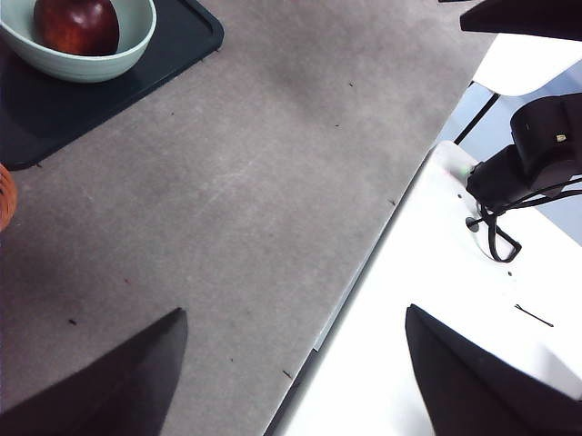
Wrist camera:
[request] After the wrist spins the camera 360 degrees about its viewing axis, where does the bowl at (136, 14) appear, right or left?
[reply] left
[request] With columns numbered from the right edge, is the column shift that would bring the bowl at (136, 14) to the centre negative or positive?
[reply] negative
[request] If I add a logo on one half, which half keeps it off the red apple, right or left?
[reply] right
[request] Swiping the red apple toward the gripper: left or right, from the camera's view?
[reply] right
